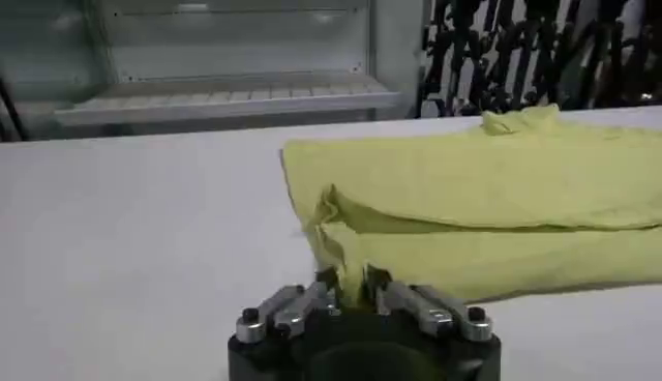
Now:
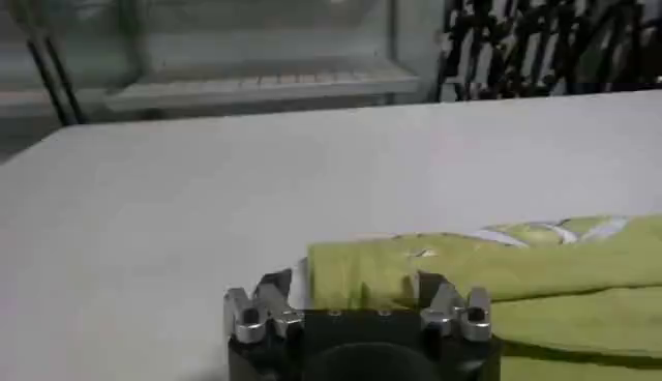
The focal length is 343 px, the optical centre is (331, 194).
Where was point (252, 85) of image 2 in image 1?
[223, 100]
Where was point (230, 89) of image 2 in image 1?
[196, 104]
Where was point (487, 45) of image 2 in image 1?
[468, 60]
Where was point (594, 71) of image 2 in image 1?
[576, 89]
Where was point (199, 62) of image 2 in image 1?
[168, 76]
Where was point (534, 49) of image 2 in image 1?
[516, 65]
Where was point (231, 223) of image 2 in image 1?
[138, 275]
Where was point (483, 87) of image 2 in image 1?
[466, 103]
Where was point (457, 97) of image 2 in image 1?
[440, 113]
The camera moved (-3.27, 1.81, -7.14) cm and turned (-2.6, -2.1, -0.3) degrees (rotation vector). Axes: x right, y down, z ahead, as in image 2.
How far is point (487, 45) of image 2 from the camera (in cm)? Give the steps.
Match in image 1: (468, 60)
Lens distortion: small
With the camera's turn undone = (468, 60) rotated by (2.6, 2.1, 0.3) degrees = (486, 40)
Shift in y = 40 − 45 = -5 px, too small to triangulate
Estimated depth ≈ 105.8 cm
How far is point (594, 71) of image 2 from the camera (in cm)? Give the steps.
Match in image 1: (576, 89)
Lens distortion: small
With the camera's turn undone = (576, 89) rotated by (2.6, 2.1, 0.3) degrees = (600, 70)
Shift in x = 600 − 594 = 6 px, too small to triangulate
Estimated depth ≈ 131.3 cm
